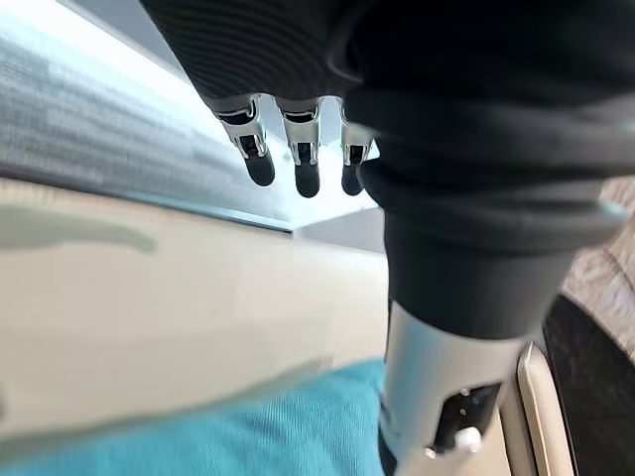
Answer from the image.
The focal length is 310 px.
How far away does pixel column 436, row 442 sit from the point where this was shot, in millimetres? Approx. 75 millimetres.
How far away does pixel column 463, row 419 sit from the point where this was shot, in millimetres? Approx. 71 millimetres.
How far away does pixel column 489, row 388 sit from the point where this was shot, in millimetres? Approx. 67 millimetres.
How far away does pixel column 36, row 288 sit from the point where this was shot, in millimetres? Approx. 154 millimetres.
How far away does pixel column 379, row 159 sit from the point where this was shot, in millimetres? Approx. 63 millimetres.
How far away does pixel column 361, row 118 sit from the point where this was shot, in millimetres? Approx. 59 millimetres.
